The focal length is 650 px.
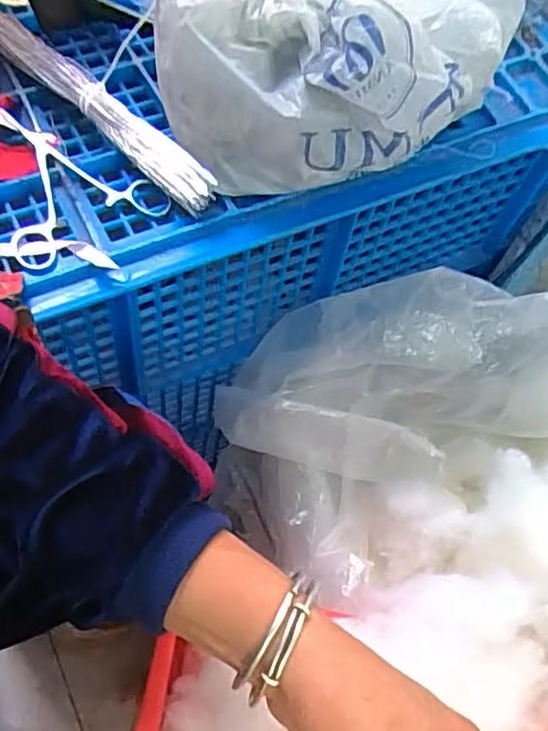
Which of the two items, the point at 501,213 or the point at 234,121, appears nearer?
the point at 234,121

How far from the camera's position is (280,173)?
445mm

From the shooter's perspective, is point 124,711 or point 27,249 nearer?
point 27,249

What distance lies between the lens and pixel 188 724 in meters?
0.382

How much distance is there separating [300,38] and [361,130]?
0.064 m

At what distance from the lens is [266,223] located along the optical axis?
0.452m

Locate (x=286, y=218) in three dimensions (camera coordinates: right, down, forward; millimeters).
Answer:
(7, -99, 463)

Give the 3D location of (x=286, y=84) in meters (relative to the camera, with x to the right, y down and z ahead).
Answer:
(0.006, -0.169, 0.422)

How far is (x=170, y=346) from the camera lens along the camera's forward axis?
0.524 metres

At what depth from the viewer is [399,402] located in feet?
1.774

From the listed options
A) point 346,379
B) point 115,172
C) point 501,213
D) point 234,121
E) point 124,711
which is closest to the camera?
point 234,121

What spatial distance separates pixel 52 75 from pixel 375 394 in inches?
13.33

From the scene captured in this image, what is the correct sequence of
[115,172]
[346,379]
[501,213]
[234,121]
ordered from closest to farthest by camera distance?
[234,121]
[115,172]
[346,379]
[501,213]

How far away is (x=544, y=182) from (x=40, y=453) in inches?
19.17

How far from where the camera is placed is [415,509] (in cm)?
52.9

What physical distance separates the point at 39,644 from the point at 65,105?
0.603 meters

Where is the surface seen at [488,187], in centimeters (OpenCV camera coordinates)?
(17.2, -14.2, 57.2)

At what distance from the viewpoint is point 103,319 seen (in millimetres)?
459

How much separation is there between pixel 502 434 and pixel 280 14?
1.215 ft

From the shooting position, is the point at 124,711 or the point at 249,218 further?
the point at 124,711

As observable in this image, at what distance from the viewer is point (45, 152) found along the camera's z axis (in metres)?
0.462

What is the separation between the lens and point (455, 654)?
15.33 inches

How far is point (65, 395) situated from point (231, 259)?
18.5 centimetres
